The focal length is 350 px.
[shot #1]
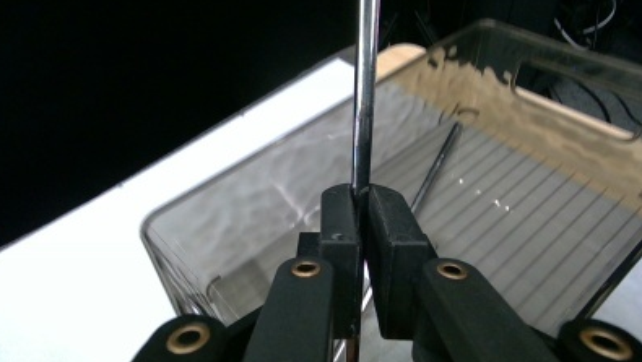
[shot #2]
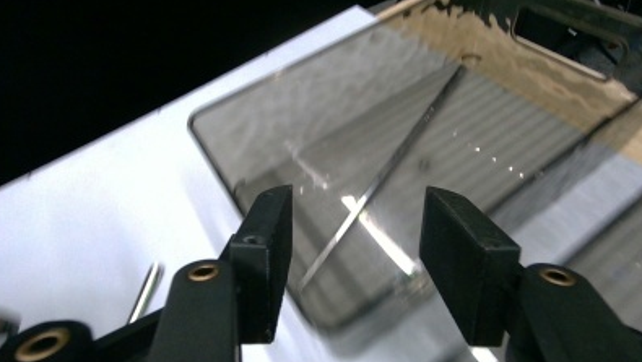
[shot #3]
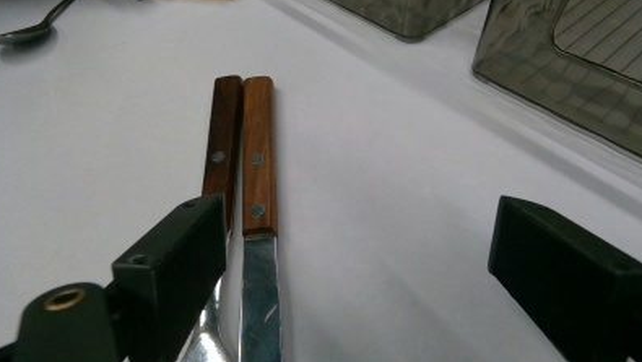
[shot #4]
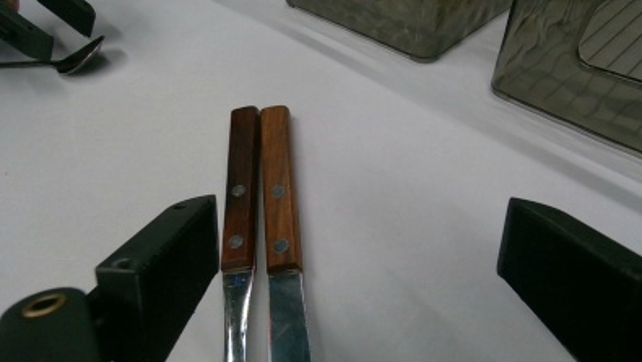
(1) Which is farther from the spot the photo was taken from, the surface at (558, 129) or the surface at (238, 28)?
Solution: surface at (238, 28)
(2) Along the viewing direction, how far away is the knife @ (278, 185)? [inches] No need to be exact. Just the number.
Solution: 6
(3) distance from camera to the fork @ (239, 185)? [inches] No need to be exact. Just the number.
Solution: 6
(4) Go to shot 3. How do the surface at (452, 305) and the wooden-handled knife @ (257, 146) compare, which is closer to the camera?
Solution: surface at (452, 305)
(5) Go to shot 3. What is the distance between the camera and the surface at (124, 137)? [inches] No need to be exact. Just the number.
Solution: 7
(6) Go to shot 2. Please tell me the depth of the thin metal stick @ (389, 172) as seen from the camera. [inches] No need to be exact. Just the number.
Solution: 10
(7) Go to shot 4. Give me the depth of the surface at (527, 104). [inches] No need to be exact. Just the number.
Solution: 7
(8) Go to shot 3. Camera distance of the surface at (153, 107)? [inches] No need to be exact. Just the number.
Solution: 8
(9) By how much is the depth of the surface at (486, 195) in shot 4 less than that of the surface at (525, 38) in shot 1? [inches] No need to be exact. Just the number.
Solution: 3
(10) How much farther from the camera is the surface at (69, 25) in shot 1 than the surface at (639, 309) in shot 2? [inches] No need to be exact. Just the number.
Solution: 18
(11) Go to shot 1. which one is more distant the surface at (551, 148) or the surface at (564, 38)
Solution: surface at (564, 38)
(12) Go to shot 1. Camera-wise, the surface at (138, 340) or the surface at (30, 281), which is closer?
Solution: surface at (138, 340)
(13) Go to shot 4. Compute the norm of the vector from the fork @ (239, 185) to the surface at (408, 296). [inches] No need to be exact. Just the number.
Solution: 3
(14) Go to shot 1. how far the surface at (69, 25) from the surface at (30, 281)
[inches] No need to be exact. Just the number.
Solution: 24
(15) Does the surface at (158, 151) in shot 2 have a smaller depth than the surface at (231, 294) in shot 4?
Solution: no
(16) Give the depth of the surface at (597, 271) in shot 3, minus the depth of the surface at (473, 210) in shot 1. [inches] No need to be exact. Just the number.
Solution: -7
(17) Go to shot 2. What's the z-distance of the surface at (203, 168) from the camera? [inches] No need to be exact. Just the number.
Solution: 12
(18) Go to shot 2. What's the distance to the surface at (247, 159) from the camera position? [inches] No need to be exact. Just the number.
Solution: 10
